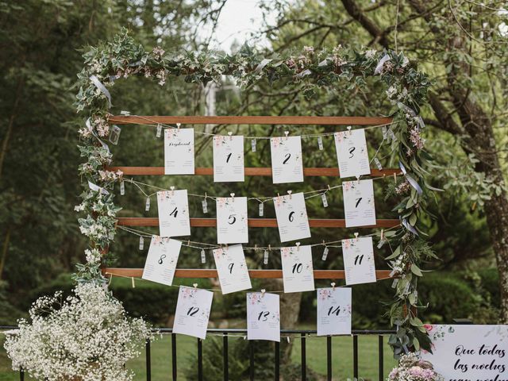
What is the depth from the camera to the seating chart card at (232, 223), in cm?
354.3
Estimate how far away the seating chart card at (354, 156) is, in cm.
358.2
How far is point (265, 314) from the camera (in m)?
3.555
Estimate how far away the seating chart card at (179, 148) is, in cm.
359.6
